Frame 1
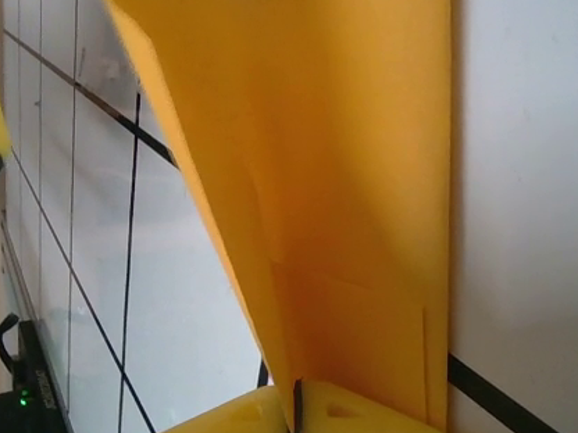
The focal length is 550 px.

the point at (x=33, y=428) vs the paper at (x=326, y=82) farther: The point at (x=33, y=428).
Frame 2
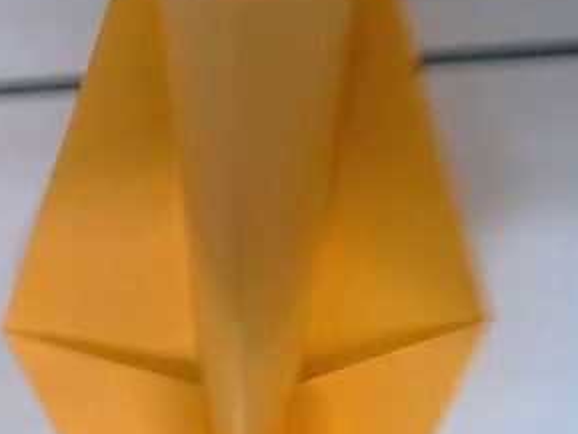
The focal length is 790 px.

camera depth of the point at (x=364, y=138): 189 millimeters.
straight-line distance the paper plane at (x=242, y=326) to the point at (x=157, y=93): 63 millimeters.
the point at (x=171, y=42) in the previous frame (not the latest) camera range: 86 millimeters.
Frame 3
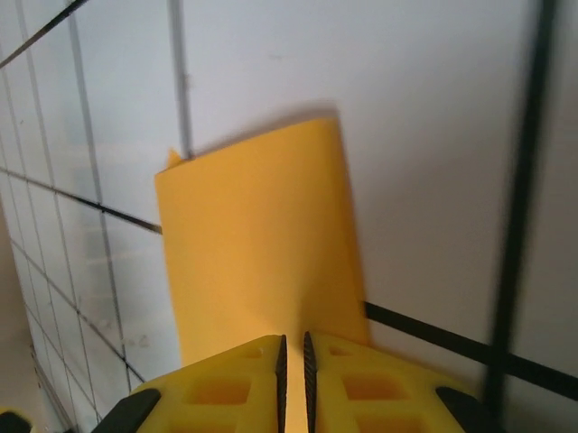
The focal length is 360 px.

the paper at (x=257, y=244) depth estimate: 102 millimeters.
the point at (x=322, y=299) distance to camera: 89 millimeters.
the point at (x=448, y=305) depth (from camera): 68 millimeters.
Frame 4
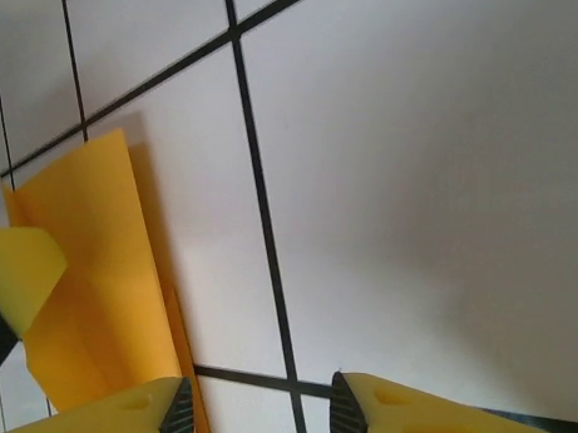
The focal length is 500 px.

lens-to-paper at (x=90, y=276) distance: 192 millimeters.
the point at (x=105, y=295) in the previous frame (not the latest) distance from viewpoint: 227 millimeters.
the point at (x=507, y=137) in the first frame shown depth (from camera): 69 millimeters.
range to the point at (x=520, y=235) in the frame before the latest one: 57 millimeters.
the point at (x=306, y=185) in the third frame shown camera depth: 85 millimeters.
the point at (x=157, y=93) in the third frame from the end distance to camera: 200 millimeters.
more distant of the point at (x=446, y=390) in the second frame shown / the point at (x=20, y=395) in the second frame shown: The point at (x=20, y=395) in the second frame shown.
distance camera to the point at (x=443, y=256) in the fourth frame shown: 104 millimeters.
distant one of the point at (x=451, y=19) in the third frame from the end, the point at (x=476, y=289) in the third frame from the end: The point at (x=451, y=19) in the third frame from the end.
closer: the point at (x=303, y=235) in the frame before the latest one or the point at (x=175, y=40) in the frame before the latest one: The point at (x=303, y=235) in the frame before the latest one.
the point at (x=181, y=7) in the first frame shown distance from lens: 87 millimeters.
